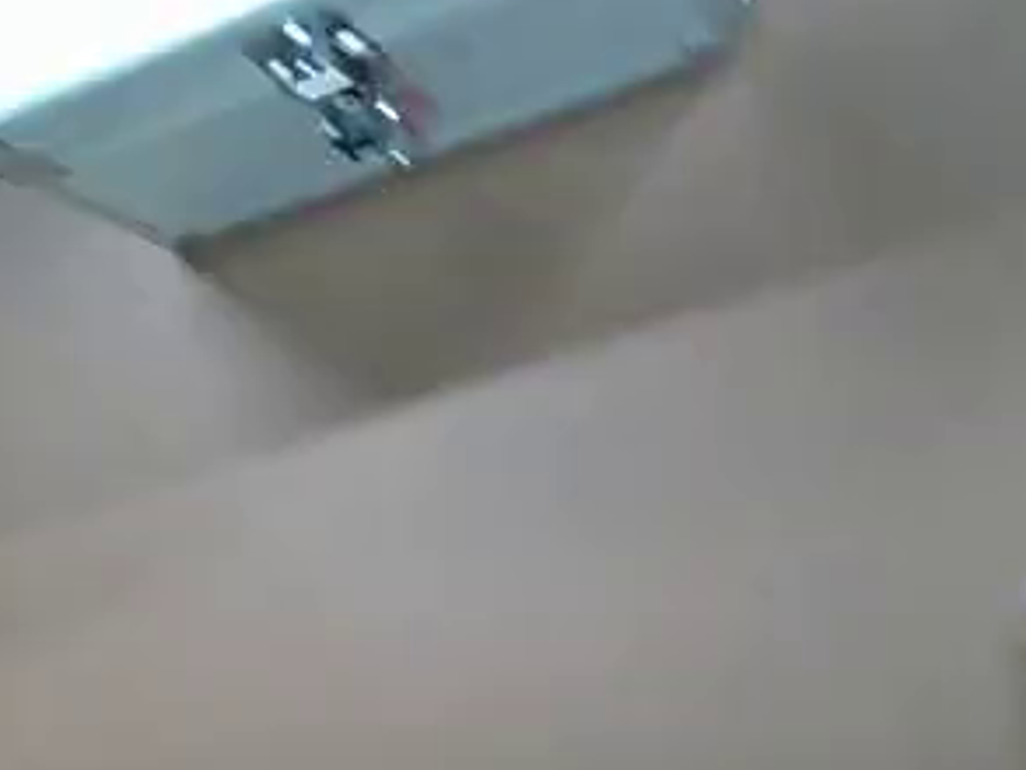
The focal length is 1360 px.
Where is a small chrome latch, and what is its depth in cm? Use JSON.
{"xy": [316, 61], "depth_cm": 42.0}
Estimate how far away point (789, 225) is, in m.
0.48
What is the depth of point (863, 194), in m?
0.47
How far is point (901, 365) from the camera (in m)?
0.47
